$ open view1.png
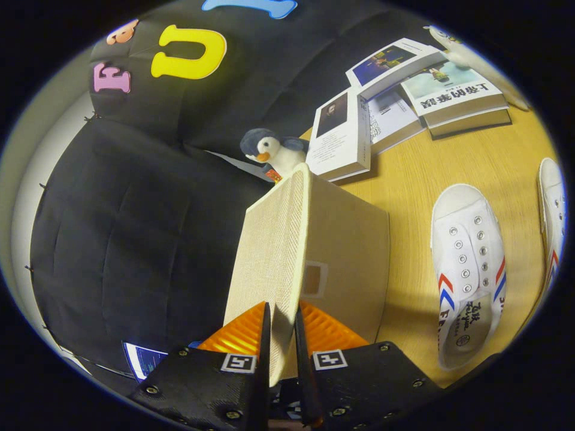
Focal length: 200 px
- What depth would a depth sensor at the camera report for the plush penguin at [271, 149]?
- Around 475 mm.
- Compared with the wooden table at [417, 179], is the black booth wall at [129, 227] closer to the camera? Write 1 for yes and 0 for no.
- 0
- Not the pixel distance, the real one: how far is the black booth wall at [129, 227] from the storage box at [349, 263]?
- The distance is about 1054 mm.
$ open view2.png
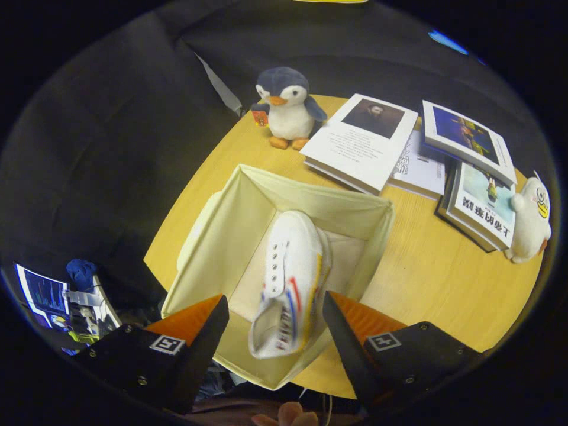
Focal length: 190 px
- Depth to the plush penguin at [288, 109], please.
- Its depth is about 354 mm.
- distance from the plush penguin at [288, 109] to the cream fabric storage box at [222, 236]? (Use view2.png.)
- It's about 315 mm.
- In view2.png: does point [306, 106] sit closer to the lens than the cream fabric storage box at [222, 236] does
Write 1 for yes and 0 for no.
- 0
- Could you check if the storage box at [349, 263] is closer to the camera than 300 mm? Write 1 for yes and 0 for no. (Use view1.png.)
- 1
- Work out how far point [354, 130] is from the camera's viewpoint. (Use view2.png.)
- That's 353 mm.
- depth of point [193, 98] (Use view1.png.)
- Point [193, 98] sits about 649 mm away.
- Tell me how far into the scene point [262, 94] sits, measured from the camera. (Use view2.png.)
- Approximately 324 mm.
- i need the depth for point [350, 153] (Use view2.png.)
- About 331 mm.
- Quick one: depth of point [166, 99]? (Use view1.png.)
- 640 mm.
